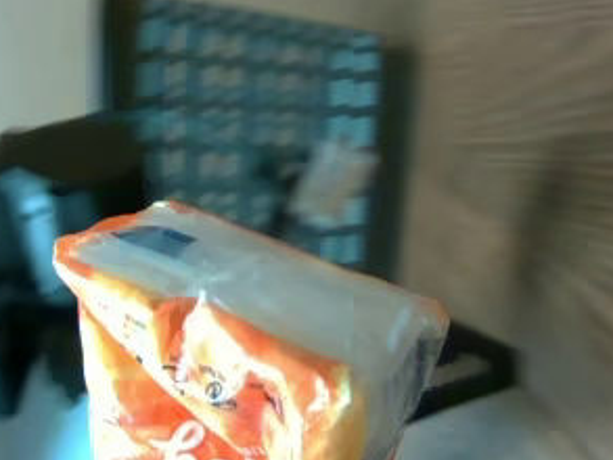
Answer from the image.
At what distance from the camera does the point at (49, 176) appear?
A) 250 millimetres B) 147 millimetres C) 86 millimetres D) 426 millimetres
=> A
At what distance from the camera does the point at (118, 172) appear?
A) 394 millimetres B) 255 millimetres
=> B
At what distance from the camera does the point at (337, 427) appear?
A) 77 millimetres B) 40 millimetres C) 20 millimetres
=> A
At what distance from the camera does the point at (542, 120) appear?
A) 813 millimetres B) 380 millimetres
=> B
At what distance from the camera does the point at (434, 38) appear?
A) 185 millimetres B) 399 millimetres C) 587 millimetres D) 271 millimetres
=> C
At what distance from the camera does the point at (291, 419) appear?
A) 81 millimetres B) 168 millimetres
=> A
